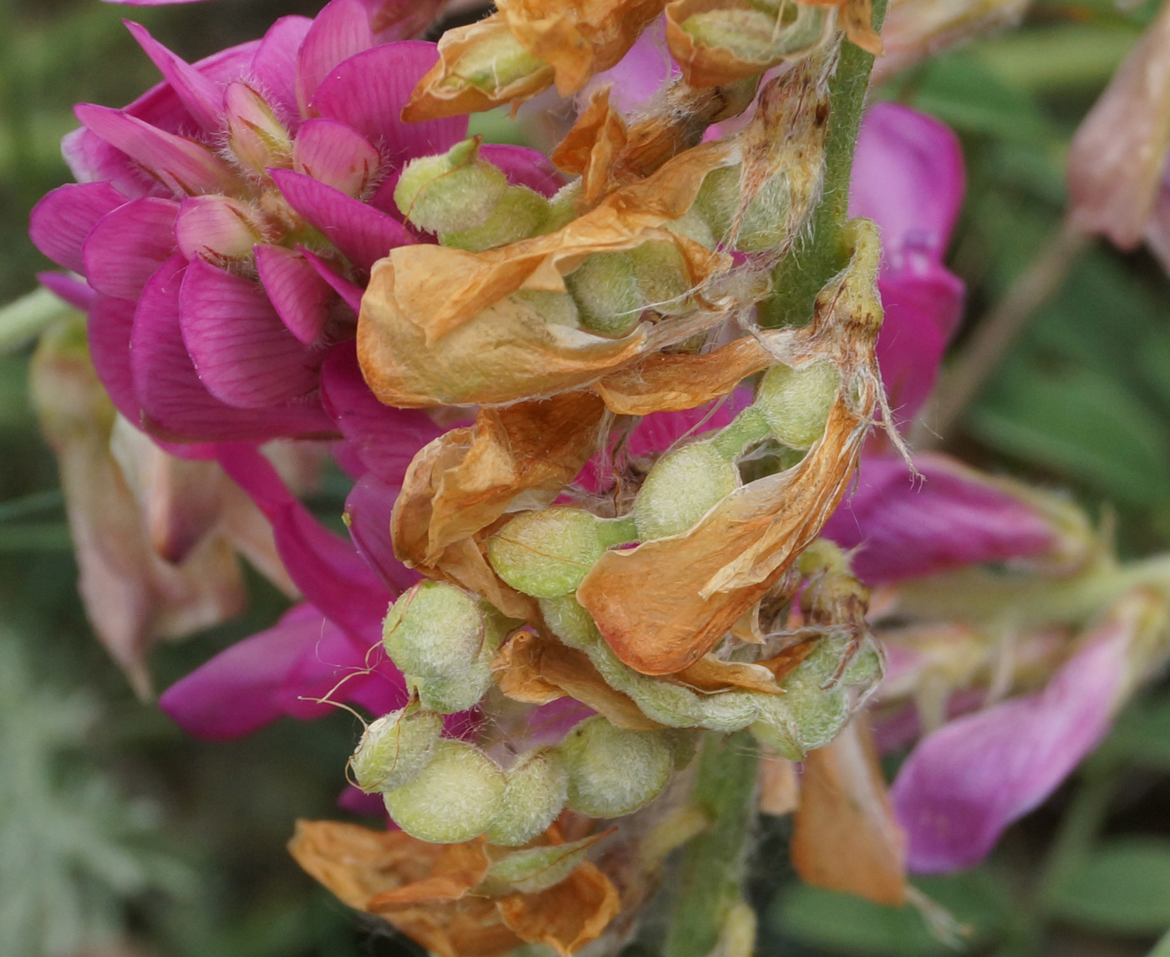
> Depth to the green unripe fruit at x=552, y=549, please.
approximately 0.062 m
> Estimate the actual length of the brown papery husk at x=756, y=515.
approximately 0.014 m
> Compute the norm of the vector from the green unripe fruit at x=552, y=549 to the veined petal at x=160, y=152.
approximately 0.020 m
